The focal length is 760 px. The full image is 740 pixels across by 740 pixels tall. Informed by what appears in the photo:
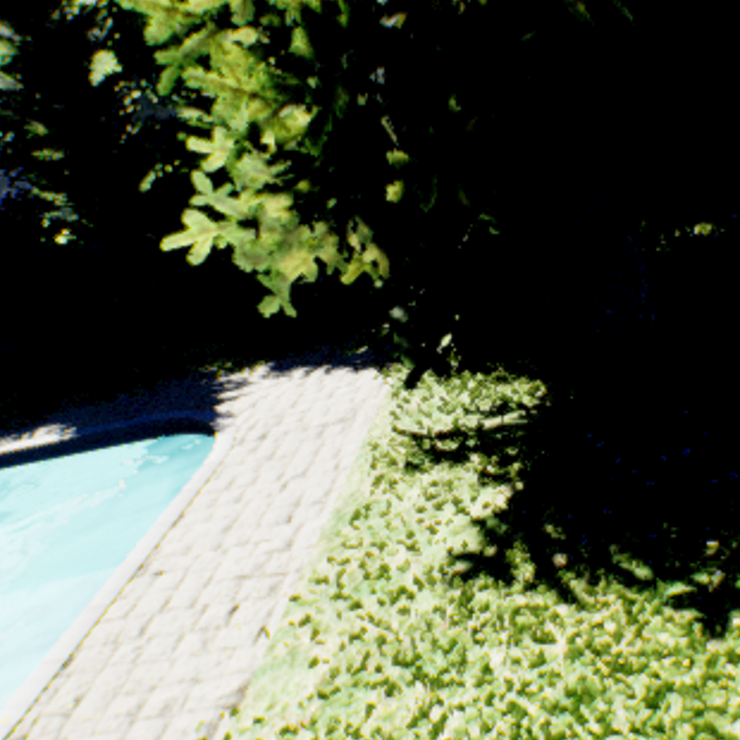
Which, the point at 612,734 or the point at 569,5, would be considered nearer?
the point at 612,734

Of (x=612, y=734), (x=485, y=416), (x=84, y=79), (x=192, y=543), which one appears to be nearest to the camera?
(x=612, y=734)

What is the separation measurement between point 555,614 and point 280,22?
837cm

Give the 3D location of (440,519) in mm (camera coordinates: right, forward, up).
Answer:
(856, 8615, -1705)

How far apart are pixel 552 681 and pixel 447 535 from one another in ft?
8.38

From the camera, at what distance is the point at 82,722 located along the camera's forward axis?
7417 millimetres

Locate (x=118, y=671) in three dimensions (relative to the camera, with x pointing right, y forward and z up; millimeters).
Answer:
(-2424, 7958, -3012)

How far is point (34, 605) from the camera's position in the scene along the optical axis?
14528mm

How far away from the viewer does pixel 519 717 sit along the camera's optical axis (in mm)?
5613

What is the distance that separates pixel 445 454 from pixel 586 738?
16.0ft

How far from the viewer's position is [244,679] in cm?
719

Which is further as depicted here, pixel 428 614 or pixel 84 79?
pixel 84 79

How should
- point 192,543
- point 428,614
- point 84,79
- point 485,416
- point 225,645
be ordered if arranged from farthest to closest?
point 84,79
point 485,416
point 192,543
point 225,645
point 428,614

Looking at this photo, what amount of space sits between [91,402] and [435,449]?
1012 cm

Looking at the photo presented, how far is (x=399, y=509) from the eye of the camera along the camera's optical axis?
910cm

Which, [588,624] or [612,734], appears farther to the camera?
[588,624]

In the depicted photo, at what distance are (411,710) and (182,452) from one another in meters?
9.89

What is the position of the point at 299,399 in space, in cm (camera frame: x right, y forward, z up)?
(-113, 1372, -55)

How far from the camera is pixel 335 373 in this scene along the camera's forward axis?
14.5m

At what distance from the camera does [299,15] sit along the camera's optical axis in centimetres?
608

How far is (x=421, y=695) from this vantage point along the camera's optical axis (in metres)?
6.24

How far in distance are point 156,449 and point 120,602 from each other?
20.9ft

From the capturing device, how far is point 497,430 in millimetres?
10189
